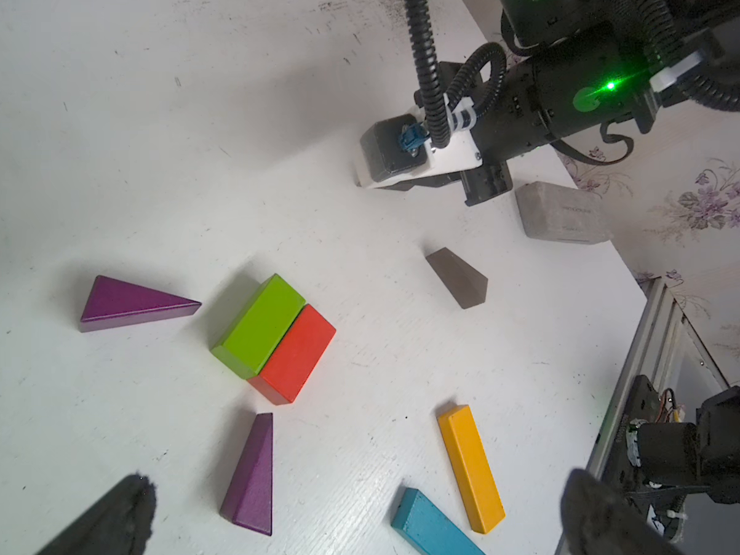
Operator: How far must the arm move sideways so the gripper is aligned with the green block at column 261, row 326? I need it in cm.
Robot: Measured sideways from the fingers, the position of the green block at column 261, row 326 is 6.4 cm left.
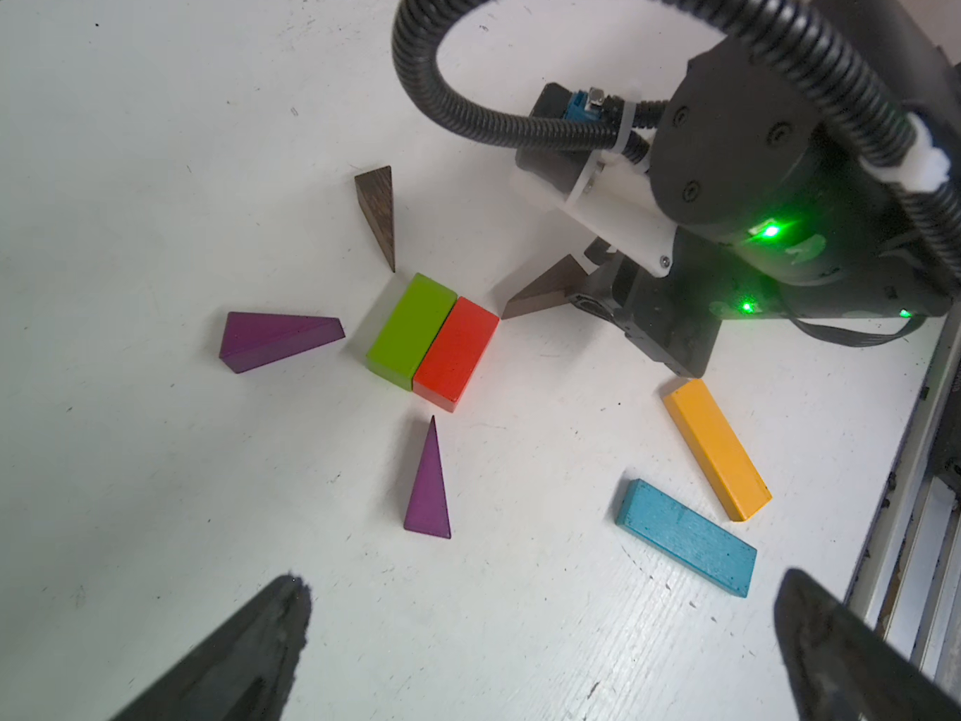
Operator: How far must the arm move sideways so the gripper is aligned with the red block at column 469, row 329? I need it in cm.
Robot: Measured sideways from the fingers, the position of the red block at column 469, row 329 is 4.6 cm left.
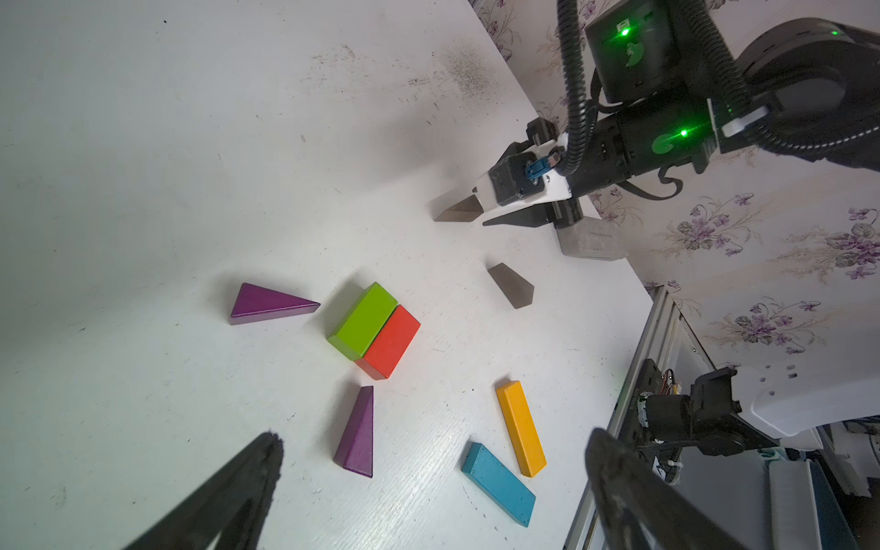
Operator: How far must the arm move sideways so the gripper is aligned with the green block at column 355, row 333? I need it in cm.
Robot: Measured sideways from the fingers, the position of the green block at column 355, row 333 is 6.8 cm left.
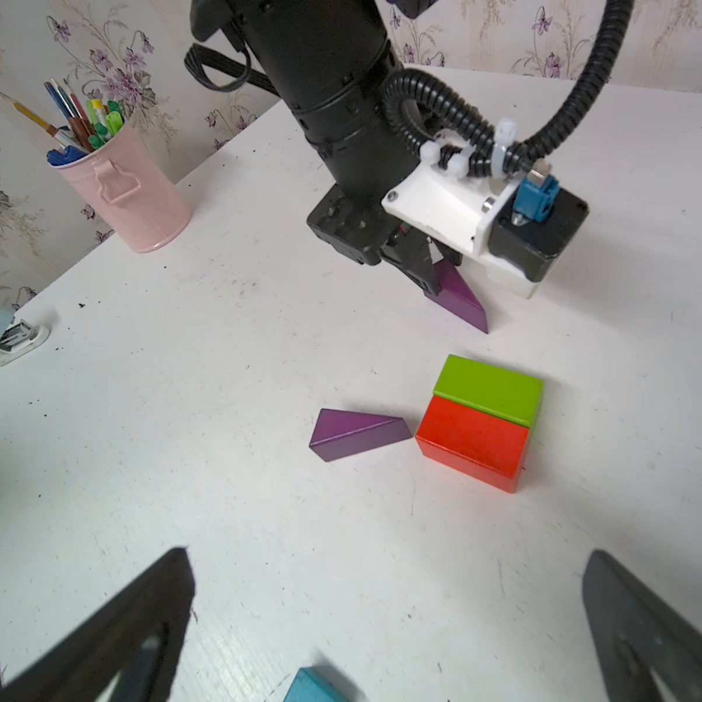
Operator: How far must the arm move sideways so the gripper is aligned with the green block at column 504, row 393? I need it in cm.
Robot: Measured sideways from the fingers, the position of the green block at column 504, row 393 is 7.6 cm right.
